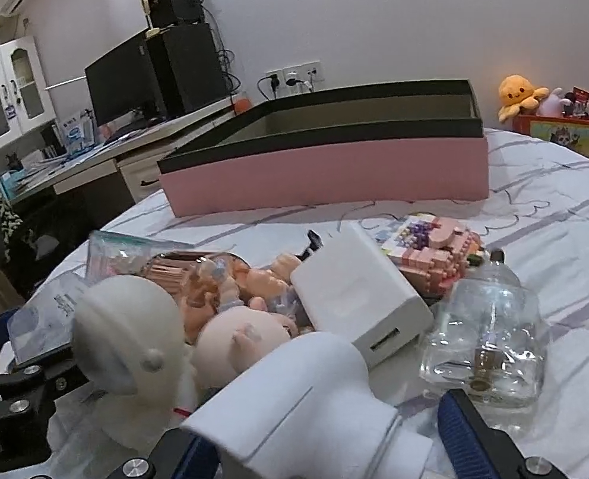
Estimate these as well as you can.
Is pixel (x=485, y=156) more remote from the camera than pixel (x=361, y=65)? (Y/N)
N.
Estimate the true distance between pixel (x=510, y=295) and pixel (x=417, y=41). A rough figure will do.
1356 millimetres.
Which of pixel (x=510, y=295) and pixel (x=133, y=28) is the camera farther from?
Pixel (x=133, y=28).
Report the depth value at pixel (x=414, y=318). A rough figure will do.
117 millimetres.
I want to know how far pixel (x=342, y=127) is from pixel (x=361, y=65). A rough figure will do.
1242 millimetres.
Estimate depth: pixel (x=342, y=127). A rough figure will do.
239 millimetres.
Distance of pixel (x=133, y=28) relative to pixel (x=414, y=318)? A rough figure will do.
2009 millimetres.
